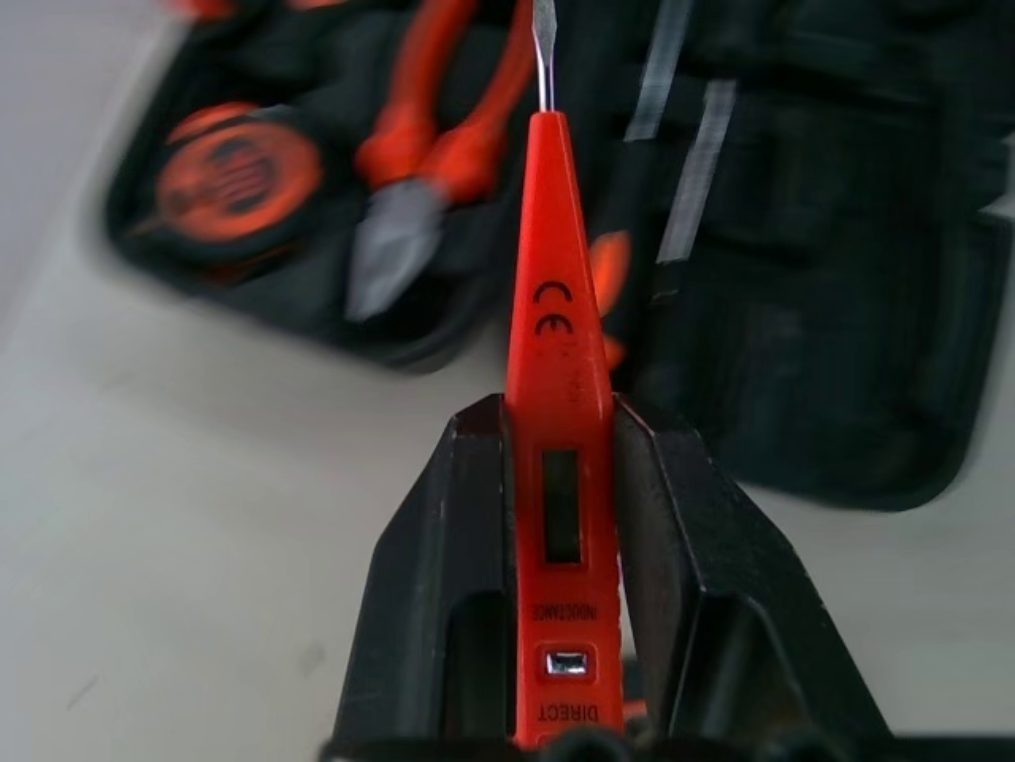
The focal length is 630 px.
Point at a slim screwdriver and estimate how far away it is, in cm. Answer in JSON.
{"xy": [552, 383], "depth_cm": 9.1}
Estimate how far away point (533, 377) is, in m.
0.09
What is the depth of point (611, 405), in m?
0.09
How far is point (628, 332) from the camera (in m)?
0.20
